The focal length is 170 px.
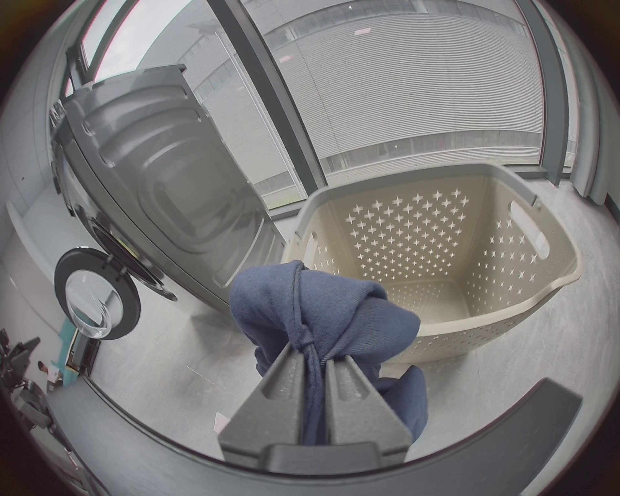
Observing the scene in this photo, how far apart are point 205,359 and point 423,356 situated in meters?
0.755

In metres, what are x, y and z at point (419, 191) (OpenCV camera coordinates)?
(0.202, -0.104, 0.269)

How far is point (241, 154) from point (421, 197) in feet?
3.063

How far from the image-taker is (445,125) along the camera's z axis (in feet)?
1.766

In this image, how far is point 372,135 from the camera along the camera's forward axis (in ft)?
2.211

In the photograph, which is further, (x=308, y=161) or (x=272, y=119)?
(x=308, y=161)

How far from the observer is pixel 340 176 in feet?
2.842

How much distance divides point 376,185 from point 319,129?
622 millimetres

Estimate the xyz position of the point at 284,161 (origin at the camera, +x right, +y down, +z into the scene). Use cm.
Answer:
(-13.7, -45.8, 82.4)

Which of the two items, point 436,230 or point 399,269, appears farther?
point 399,269

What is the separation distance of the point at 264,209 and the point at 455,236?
1.902 feet

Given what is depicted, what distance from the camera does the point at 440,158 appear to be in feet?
2.152

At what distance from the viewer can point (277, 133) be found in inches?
27.98

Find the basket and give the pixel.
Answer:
(535, 284)

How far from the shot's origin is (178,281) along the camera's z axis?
0.962 ft

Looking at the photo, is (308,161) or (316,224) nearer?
(316,224)

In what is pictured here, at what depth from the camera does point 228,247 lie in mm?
427

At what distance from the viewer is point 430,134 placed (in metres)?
0.591
